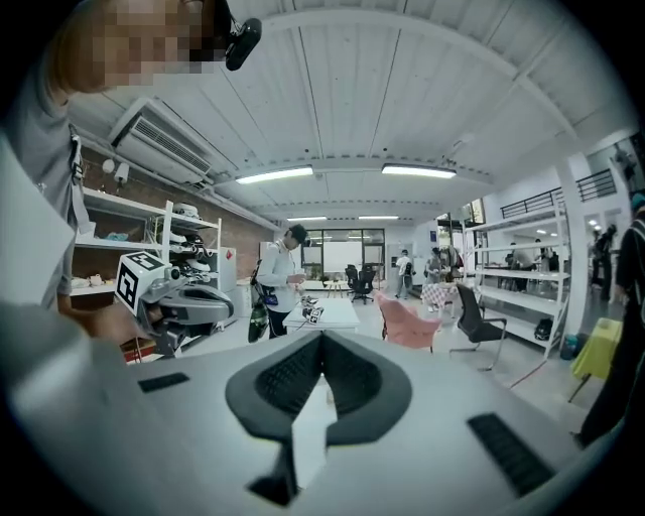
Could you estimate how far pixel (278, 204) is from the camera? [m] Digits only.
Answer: 4.19
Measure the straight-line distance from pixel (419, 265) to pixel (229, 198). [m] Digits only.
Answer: 6.34
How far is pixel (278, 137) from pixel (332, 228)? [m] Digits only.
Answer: 3.34
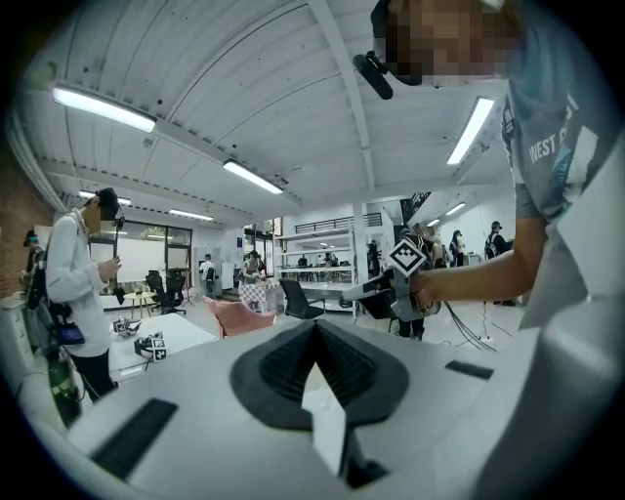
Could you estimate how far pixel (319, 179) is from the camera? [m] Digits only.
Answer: 2.92
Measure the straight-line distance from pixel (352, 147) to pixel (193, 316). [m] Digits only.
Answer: 4.73
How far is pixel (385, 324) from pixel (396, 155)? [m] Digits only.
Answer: 2.97
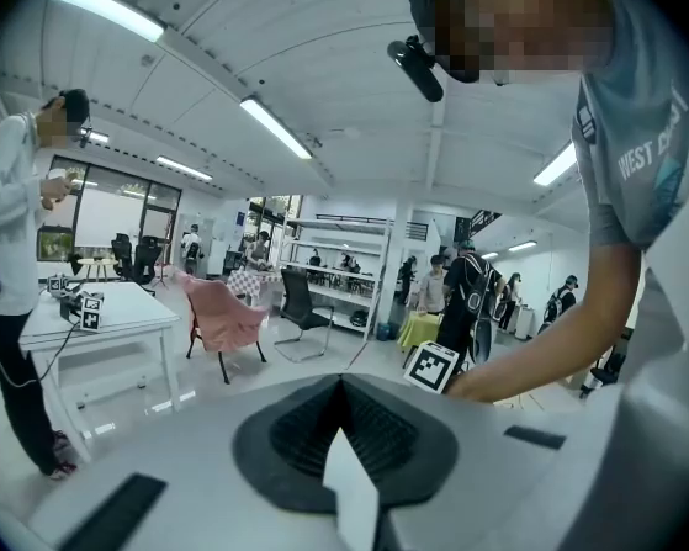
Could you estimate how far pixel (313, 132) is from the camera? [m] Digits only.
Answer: 2.24
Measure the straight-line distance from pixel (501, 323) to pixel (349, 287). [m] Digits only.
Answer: 3.92
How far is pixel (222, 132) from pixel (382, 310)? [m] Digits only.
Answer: 4.06
